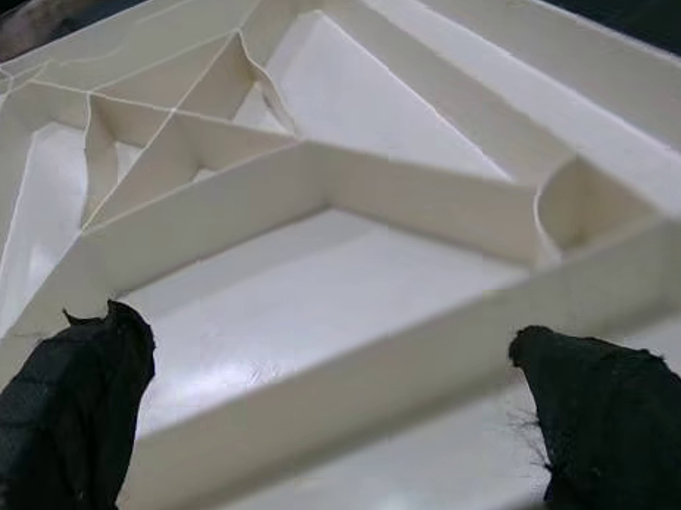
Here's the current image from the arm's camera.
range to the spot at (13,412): 7 cm.
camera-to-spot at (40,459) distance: 6 cm.
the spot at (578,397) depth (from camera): 8 cm.
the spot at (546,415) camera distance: 9 cm.
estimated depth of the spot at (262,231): 22 cm.
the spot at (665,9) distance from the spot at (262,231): 20 cm.
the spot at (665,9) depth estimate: 27 cm.
